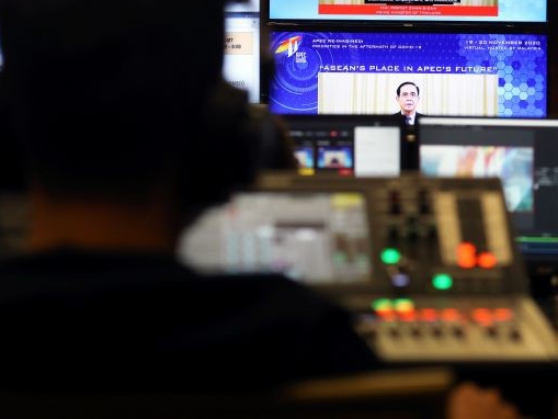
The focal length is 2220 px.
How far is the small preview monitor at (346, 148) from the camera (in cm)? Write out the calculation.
Opposite edges: (292, 144), (410, 145)
Real size ~ 27.5 cm
Apparent size = sqrt((410 - 292)**2 + (145 - 144)**2) = 118 px
Distance = focal length * real size / apparent size = 2220 * 27.5 / 118 = 517.4 cm
